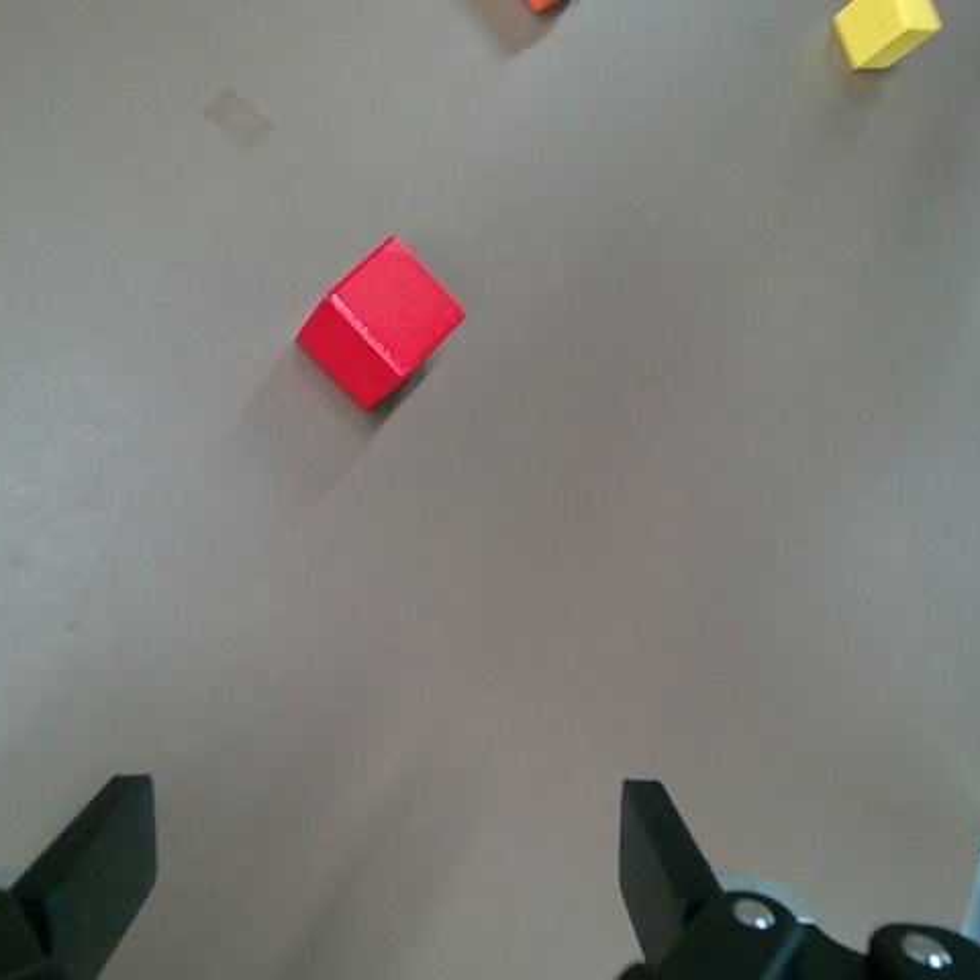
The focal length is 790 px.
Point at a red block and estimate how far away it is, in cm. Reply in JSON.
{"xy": [380, 321], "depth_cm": 34.2}
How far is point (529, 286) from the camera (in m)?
0.449
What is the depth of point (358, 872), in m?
0.337
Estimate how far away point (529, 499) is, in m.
0.418
